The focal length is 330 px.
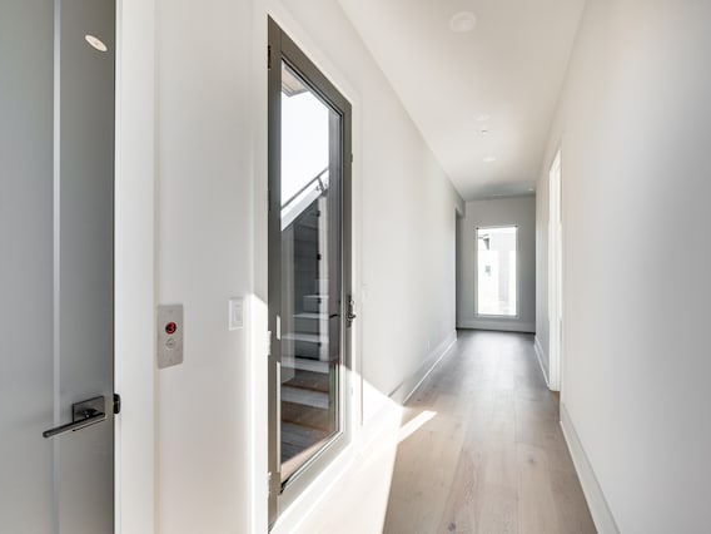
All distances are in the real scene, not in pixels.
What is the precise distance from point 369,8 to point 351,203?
4.04 ft

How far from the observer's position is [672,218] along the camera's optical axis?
3.23 feet

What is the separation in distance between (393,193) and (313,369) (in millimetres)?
1869

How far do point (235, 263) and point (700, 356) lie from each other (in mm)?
1475

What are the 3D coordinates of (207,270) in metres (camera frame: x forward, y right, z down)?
(1.22, -0.53, 0.01)

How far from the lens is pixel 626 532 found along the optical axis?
1.33 m

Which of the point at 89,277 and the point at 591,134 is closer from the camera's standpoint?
the point at 89,277

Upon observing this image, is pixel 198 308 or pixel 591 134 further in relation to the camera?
pixel 591 134

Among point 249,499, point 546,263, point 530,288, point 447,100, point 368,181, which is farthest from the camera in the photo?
point 530,288

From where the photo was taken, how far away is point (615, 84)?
4.97 ft

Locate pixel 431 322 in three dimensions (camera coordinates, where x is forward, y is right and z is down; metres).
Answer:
(4.65, 1.06, 0.78)

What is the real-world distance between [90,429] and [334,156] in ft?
6.14

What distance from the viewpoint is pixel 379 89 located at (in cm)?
283

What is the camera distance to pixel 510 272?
7.56 meters

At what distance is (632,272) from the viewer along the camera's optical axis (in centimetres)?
129

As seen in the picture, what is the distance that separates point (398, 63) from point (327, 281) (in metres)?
1.93

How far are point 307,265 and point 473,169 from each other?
14.9ft

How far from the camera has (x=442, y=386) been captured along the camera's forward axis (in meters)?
3.87

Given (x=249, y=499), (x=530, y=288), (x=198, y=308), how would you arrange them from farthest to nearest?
(x=530, y=288) > (x=249, y=499) > (x=198, y=308)

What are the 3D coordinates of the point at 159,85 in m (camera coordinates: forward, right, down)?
(1.06, -0.61, -0.56)

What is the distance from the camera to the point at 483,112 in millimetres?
3519

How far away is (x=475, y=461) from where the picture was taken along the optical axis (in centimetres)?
229

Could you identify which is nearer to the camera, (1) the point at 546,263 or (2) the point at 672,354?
(2) the point at 672,354
